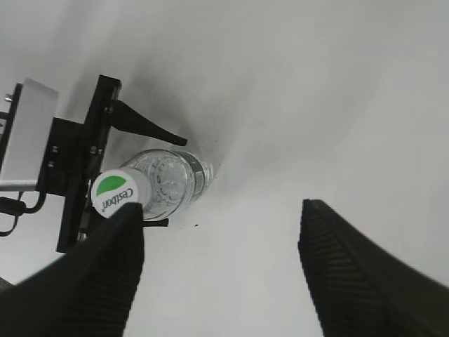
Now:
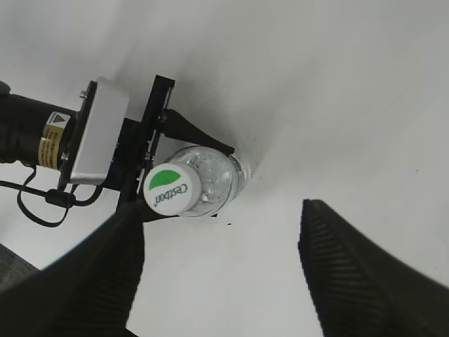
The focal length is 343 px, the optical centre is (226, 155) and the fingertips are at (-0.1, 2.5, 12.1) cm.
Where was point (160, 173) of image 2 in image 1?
[107, 179]
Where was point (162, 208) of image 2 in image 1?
[109, 213]
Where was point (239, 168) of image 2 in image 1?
[199, 168]
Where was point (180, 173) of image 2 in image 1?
[126, 178]
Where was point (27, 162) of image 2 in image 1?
out of view
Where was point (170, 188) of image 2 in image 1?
[117, 193]
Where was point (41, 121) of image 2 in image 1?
out of view
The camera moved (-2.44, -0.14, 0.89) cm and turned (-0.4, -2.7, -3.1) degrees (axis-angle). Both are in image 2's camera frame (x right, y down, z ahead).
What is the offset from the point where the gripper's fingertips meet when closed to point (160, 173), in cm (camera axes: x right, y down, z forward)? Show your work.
Match in image 1: (107, 179)
Lens distortion: small
Without the rotation = (107, 179) rotated by (0.4, 2.7, 3.1) degrees = (124, 170)
Disparity in x = 124 - 160 = -36 px
Pixels from centre = 124 - 226 = -102 px
Depth = (focal length * move right - pixels from centre * move ahead) / disparity = (343 * (-2.44) - (-102) * 0.89) / (-36) = (-836.92 - (-90.78)) / (-36) = -746.14 / (-36) = 20.7 cm
Right of the camera = (x - centre x) * depth / focal length = (160 - 226) * 20.7 / 343 = -4.0 cm
Down from the camera = (y - centre y) * depth / focal length = (173 - 155) * 20.7 / 343 = 1.1 cm
Offset = (right, down, depth) - fingertips = (-4.0, 1.1, 20.7) - (-0.1, 2.5, 12.1) = (-3.9, -1.4, 8.6) cm
Between the fingers? no
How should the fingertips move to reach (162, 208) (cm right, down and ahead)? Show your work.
Match in image 1: (109, 213)
Lens distortion: small
Without the rotation = (109, 213) rotated by (0.4, 2.7, 3.1) degrees = (124, 204)
Disparity in x = 124 - 162 = -38 px
Pixels from centre = 124 - 226 = -102 px
Depth = (focal length * move right - pixels from centre * move ahead) / disparity = (343 * (-2.44) - (-102) * 0.89) / (-38) = (-836.92 - (-90.78)) / (-38) = -746.14 / (-38) = 19.6 cm
Right of the camera = (x - centre x) * depth / focal length = (162 - 226) * 19.6 / 343 = -3.7 cm
Down from the camera = (y - centre y) * depth / focal length = (208 - 155) * 19.6 / 343 = 3.0 cm
Offset = (right, down, depth) - fingertips = (-3.7, 3.0, 19.6) - (-0.1, 2.5, 12.1) = (-3.6, 0.5, 7.5) cm
Between the fingers? no
